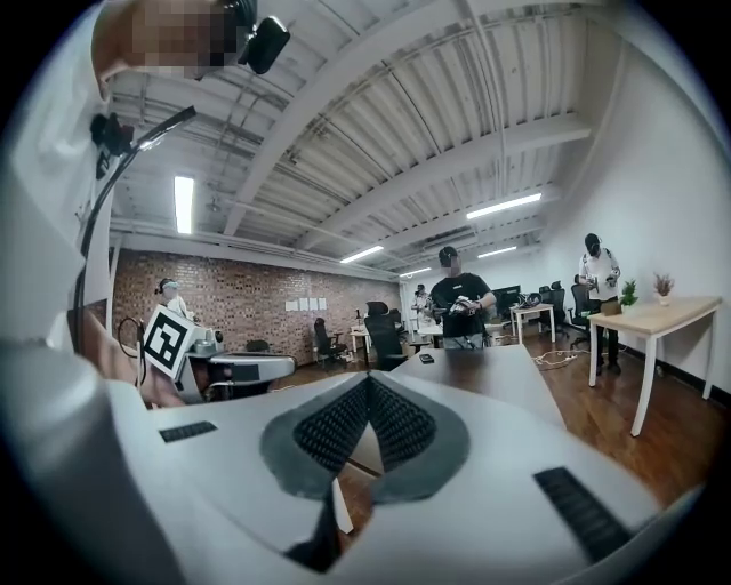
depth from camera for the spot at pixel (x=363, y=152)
approx. 179.5 cm
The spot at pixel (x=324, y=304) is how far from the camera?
approx. 463.7 cm
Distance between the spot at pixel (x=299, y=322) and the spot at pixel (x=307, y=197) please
approx. 279.3 cm
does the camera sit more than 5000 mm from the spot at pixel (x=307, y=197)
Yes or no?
no
